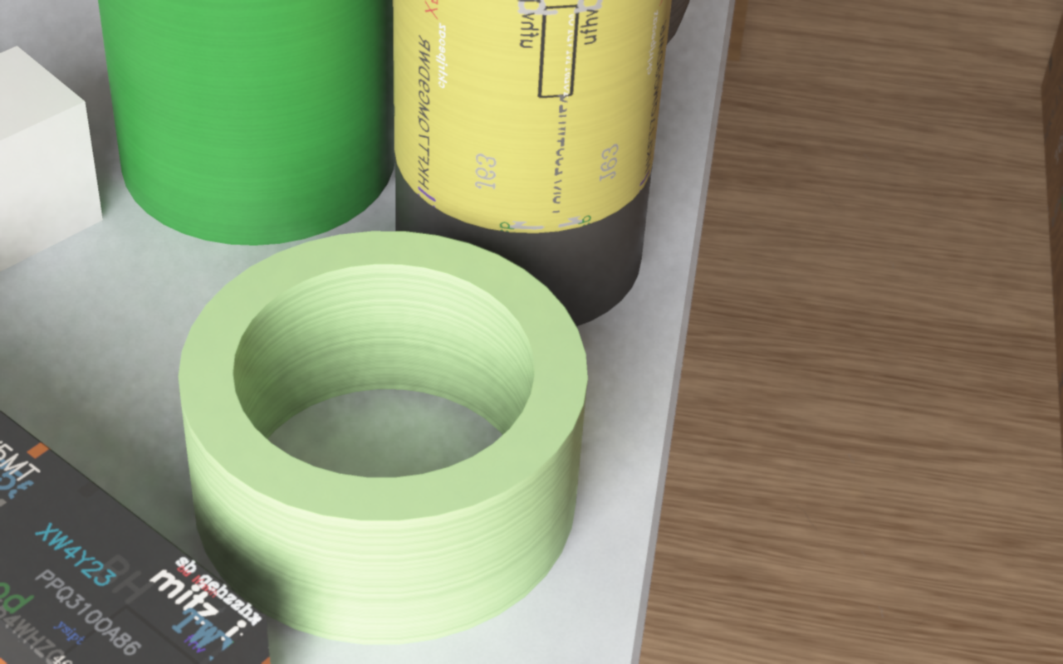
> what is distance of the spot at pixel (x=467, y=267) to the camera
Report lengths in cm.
Roughly 50.6 centimeters from the viewpoint.
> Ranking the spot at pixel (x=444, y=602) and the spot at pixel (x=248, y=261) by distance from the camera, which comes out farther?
The spot at pixel (x=248, y=261) sits farther back.
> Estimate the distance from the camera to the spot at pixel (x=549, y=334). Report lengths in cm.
Around 48.9 centimeters.
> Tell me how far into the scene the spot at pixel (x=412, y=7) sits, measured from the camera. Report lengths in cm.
Estimated at 49.8 centimeters.
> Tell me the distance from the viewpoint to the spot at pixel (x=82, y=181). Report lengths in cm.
I'd estimate 57.1 centimeters.
